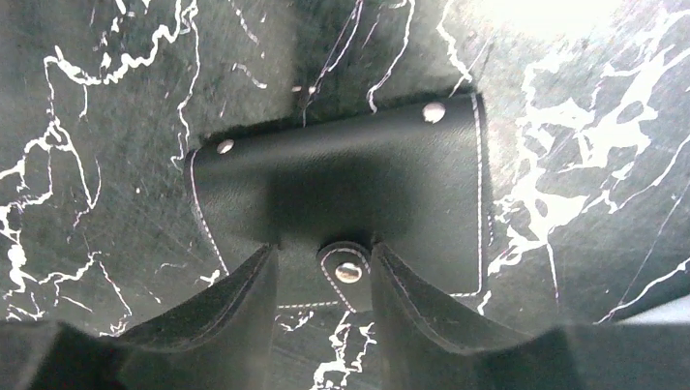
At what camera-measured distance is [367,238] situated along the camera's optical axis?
15.6cm

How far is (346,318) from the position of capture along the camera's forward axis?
20.4 cm

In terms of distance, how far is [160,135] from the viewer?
16.0 centimetres

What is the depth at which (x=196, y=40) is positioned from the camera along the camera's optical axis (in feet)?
0.46

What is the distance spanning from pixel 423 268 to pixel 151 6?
0.13 meters

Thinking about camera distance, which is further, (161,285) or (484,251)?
(161,285)

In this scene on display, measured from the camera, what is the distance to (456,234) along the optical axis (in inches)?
5.93

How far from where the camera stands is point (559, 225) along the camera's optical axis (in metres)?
0.17

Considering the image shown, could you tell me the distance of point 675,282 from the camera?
0.577 ft

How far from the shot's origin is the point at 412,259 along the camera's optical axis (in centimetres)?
15.9

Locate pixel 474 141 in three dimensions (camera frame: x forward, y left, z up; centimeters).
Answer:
(13.2, -4.0, 1.7)

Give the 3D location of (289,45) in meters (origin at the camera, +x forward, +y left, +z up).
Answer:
(0.138, 0.018, 0.050)

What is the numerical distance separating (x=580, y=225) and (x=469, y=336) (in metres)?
0.12

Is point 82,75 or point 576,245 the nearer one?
point 82,75

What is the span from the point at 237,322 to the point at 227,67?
0.10 m

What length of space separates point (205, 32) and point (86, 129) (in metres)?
0.07

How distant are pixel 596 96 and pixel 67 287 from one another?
0.823ft

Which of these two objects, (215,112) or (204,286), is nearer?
(215,112)

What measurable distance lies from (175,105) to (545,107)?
0.427ft

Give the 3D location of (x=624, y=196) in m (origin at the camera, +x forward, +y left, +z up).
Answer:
(0.158, -0.103, -0.001)

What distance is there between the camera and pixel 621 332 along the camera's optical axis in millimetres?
35

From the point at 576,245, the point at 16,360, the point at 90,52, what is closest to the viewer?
the point at 16,360

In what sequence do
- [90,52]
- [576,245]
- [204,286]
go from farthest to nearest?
[204,286] > [576,245] > [90,52]
